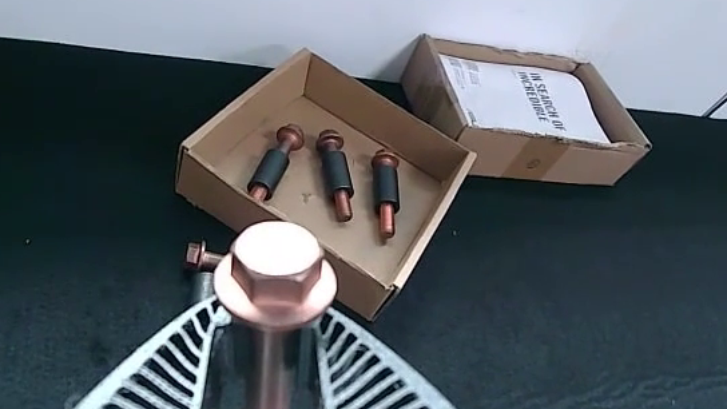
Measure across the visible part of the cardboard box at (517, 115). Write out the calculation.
Physical span ≈ 22.0 cm
Edges: (407, 97), (645, 136)
Span in the image = √((645 − 407)² + (136 − 97)²) = 241 px
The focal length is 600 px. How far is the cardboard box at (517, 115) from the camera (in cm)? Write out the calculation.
Distance from the camera = focal length × physical span / span in the image = 600 × 22.0 / 241 = 54.8 cm
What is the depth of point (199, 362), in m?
0.11
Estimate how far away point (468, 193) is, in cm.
50.2
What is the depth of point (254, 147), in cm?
49.5
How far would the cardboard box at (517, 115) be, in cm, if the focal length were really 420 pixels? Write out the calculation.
Distance from the camera = focal length × physical span / span in the image = 420 × 22.0 / 241 = 38.3 cm
